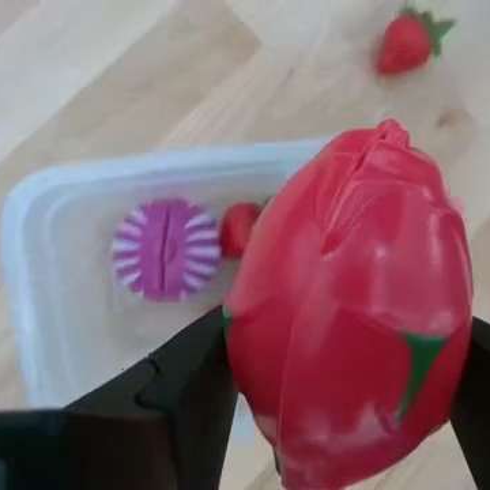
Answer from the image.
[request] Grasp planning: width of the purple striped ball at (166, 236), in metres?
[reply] 0.053 m
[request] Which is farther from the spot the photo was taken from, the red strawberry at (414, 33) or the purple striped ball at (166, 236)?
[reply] the red strawberry
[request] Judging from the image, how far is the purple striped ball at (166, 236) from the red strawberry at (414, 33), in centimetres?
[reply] 18.7 cm
